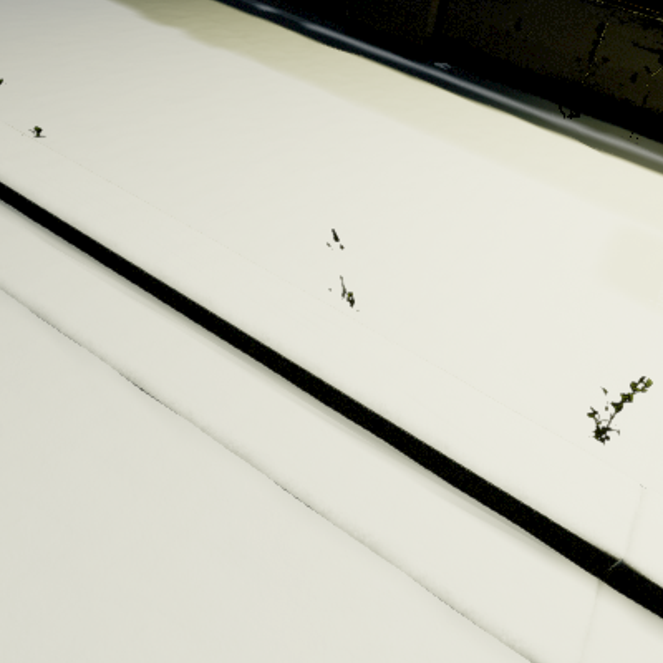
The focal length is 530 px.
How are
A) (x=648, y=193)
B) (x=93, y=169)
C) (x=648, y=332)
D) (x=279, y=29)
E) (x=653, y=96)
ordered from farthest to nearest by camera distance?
(x=279, y=29) > (x=653, y=96) > (x=648, y=193) > (x=93, y=169) > (x=648, y=332)

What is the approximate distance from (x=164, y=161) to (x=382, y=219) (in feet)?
4.66

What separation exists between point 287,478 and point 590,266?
2.18 meters

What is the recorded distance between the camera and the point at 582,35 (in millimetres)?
4240

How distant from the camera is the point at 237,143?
3.62 meters

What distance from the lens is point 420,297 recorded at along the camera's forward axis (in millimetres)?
2760

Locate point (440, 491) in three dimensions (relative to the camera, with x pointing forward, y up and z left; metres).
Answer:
(2.26, -0.66, -0.47)

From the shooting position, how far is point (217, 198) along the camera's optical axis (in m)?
3.20

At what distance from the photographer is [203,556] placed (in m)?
2.12

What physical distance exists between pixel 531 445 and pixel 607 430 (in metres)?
0.35

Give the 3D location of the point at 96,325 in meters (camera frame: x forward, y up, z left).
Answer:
(2.70, 0.04, 1.12)

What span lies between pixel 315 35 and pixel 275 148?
92.1 inches

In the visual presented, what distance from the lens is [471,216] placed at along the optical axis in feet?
10.9

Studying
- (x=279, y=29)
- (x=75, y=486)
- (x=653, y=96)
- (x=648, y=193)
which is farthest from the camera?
(x=279, y=29)

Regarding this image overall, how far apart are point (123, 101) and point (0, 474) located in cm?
272

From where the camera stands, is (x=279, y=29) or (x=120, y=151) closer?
(x=120, y=151)

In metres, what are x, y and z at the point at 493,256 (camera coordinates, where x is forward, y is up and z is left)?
(3.05, 0.46, -0.97)

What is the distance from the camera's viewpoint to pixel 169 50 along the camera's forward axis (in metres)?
4.54

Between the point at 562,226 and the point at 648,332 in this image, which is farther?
the point at 562,226

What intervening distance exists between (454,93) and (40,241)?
11.6ft

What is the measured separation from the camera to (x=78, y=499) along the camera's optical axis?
7.32 feet

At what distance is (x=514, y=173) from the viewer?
147 inches

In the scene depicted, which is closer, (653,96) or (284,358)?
(284,358)
